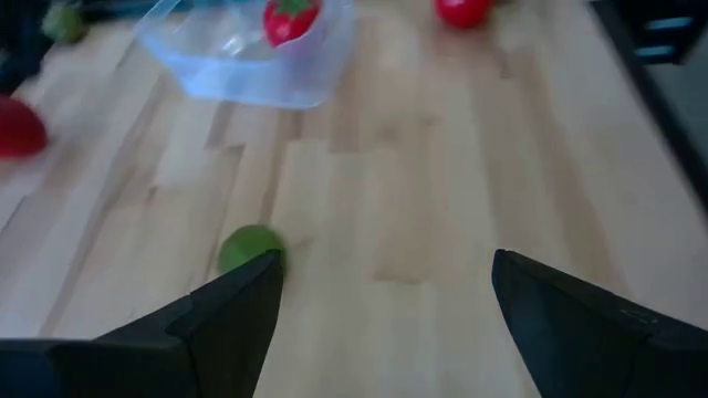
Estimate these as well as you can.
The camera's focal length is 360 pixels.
**Question:** Which is the more distant of the surface at (64, 19) and the surface at (138, 173)? Reply in plain English.
**Answer:** That would be the surface at (64, 19).

**Question:** Which is the more distant of the surface at (574, 188) and the surface at (493, 55)? Reply in plain English.
**Answer:** That would be the surface at (493, 55).

**Question:** Which is the more distant of the surface at (491, 237) and the surface at (47, 158)? Reply in plain English.
**Answer:** That would be the surface at (47, 158).

**Question:** How far off is the surface at (633, 370) from whoever took this picture? Reply in plain English.
**Answer:** It's about 5.9 centimetres away.

**Question:** I want to know how far the surface at (633, 370) is from the surface at (64, 19). Reply in plain English.
**Answer:** ~70.7 centimetres

